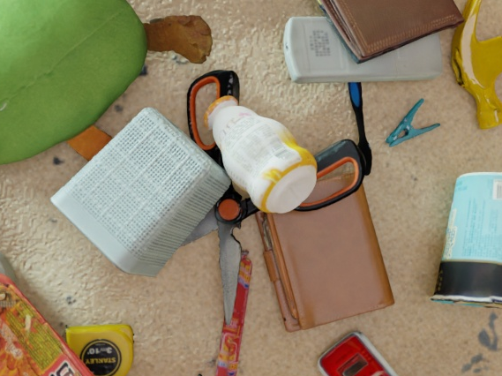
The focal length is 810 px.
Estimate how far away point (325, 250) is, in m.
0.735
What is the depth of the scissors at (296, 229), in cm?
72.0
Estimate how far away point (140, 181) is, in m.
0.629
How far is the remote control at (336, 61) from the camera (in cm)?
73.7
